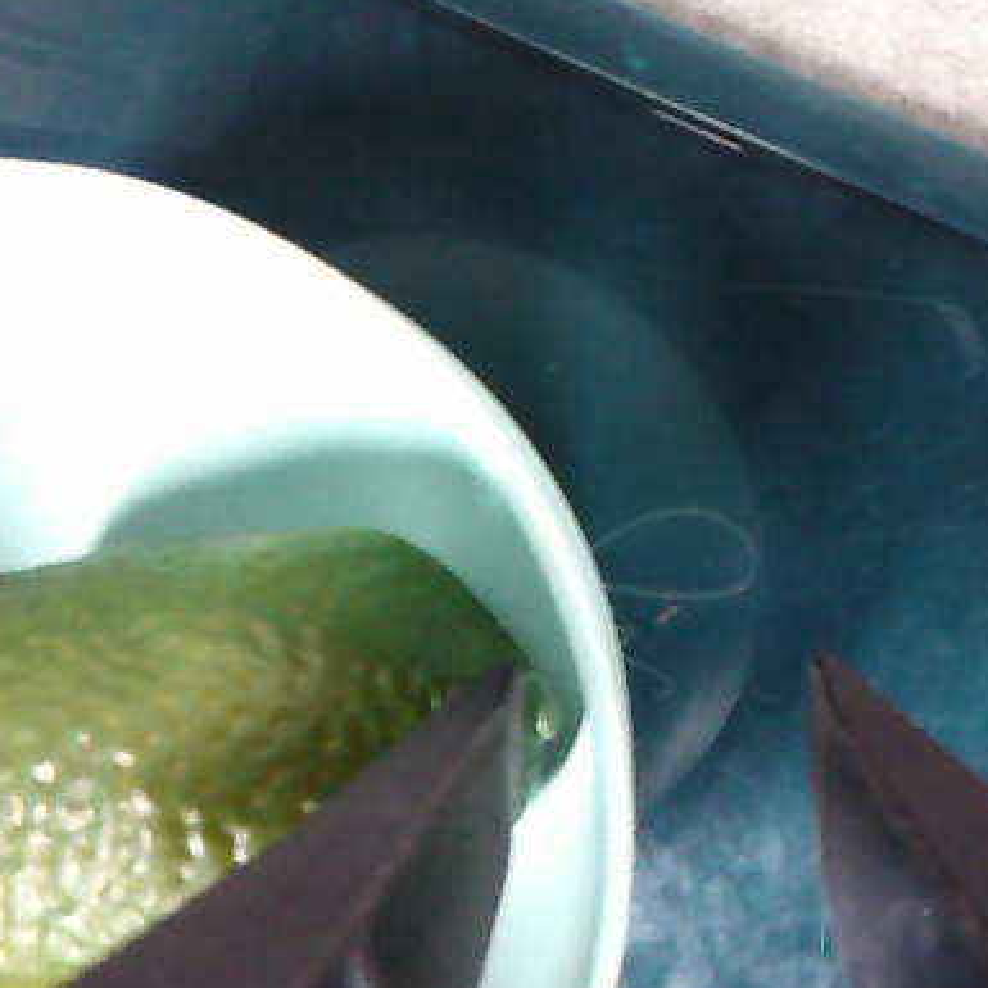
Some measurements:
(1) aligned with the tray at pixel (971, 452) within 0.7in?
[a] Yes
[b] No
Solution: [b]
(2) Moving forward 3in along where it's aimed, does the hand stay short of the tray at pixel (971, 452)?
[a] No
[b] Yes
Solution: [a]
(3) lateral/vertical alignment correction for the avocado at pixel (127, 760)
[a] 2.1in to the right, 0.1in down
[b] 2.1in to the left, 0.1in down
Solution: [b]
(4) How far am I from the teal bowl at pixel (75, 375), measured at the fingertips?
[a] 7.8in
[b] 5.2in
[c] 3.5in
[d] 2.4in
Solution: [c]
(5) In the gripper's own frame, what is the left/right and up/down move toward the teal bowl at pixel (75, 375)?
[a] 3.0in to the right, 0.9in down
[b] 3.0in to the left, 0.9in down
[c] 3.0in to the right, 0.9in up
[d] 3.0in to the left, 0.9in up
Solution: [d]
